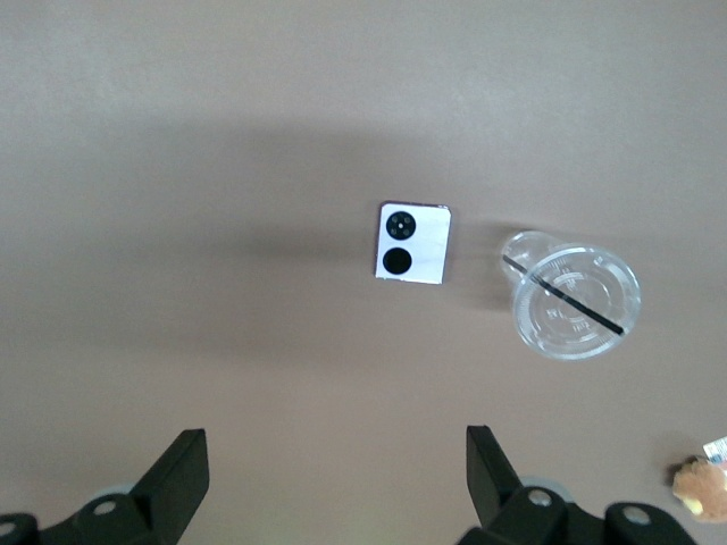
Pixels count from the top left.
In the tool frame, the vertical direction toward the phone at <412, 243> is up.
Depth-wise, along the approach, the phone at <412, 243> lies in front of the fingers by 33.0 cm.
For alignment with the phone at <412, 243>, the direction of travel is right.
